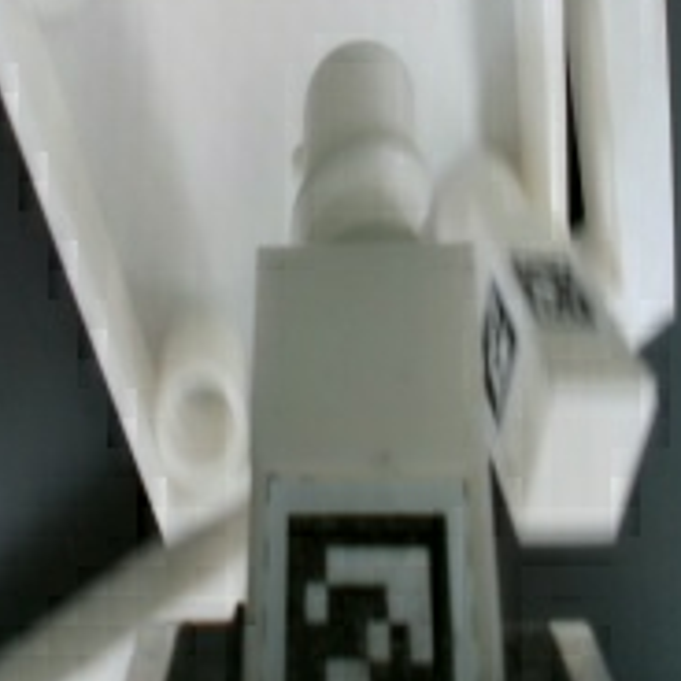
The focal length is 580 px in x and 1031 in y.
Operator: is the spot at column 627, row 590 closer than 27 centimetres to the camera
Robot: No.
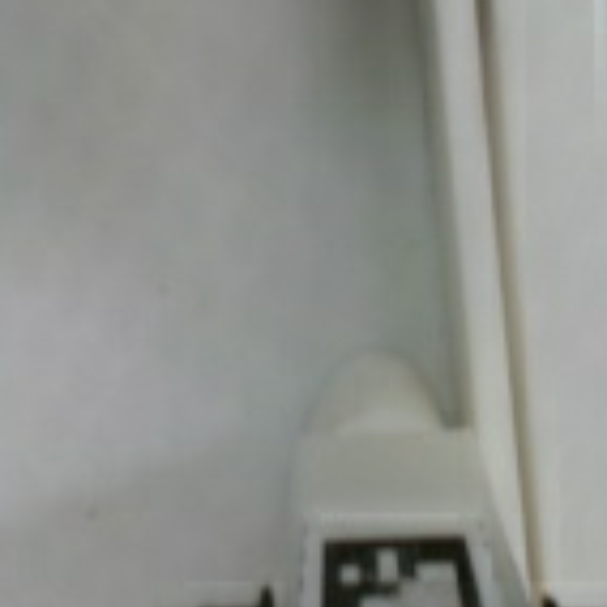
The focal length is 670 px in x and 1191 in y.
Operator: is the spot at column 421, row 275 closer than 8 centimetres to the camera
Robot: No.
